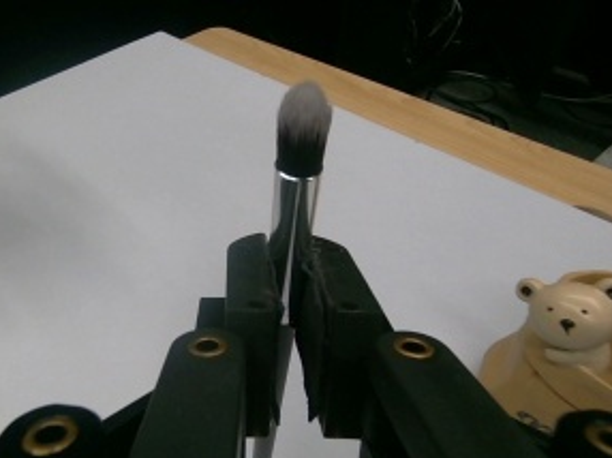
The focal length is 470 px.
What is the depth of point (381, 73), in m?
1.642
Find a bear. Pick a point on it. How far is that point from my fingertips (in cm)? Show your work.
Where the fingertips would meet: pixel (279, 283), depth ~ 11.2 cm
Bear: pixel (572, 307), depth ~ 16.9 cm
Ahead = object depth - fingertip depth = 16.9 - 11.2 = 5.7 cm
Right of the fingertips ~ 11.2 cm
Down from the fingertips ~ 1.2 cm
Distance = sqrt(ahead**2 + right**2 + down**2) = sqrt(5.7**2 + 11.2**2 + 1.2**2) = 12.6 cm
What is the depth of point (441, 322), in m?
0.286
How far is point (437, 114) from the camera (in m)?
0.483
